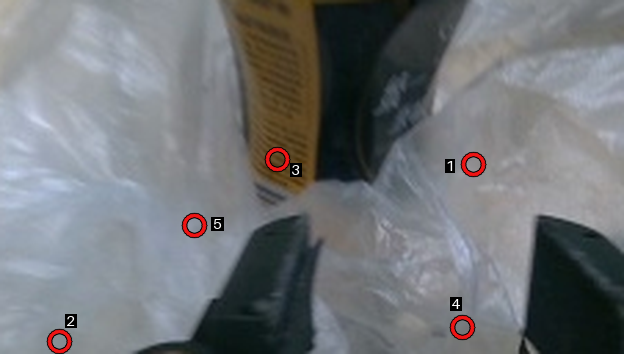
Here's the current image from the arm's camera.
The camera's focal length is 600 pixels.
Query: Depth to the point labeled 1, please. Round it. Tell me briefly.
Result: Maybe 20 cm.
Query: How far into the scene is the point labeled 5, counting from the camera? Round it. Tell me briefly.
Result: Close to 20 cm.
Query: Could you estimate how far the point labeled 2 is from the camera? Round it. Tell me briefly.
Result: Around 18 cm.
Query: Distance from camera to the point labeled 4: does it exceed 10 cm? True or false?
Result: true
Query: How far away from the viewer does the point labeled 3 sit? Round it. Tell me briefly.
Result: Approximately 15 cm.
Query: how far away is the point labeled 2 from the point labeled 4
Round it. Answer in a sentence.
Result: They're about 12 cm apart.
